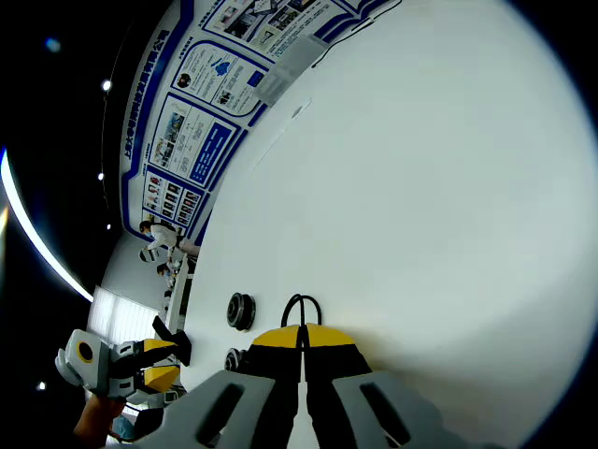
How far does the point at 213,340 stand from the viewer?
0.280m

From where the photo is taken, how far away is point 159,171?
225.9 centimetres

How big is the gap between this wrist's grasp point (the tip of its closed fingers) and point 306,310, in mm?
16

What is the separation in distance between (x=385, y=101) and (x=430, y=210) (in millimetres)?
139

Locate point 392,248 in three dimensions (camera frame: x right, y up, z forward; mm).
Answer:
(51, -9, 104)

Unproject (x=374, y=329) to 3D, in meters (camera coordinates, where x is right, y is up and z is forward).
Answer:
(0.038, -0.052, 0.092)

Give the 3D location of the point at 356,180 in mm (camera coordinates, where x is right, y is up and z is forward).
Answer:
(43, 42, 153)

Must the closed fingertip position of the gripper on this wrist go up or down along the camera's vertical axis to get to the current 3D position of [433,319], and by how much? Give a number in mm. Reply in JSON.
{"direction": "up", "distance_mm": 22}

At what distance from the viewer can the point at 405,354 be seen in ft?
0.236

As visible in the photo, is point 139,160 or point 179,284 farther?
point 139,160

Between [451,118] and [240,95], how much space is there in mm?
2230

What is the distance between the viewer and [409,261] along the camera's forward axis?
0.303ft

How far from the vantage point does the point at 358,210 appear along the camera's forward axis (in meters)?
0.139

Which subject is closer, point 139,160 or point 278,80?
point 278,80

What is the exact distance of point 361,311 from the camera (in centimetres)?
10.4

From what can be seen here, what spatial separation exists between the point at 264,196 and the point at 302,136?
0.121m

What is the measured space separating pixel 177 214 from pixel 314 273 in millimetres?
3624

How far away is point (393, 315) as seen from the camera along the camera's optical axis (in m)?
0.087

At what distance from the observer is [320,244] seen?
15.8 cm

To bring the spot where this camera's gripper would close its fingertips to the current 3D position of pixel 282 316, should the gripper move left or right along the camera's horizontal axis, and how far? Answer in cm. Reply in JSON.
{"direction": "left", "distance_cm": 2.1}

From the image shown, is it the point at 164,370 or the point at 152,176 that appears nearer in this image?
the point at 164,370

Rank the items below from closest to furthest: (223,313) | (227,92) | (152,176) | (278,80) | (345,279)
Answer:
1. (345,279)
2. (223,313)
3. (278,80)
4. (227,92)
5. (152,176)

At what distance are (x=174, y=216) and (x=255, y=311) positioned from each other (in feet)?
11.920

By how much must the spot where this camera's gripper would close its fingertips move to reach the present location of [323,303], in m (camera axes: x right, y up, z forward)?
(0.010, 0.013, 0.004)

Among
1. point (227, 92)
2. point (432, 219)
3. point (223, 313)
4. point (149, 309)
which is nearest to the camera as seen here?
point (432, 219)

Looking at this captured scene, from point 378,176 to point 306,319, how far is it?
0.117 meters

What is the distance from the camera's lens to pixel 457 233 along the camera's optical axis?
7.5 cm
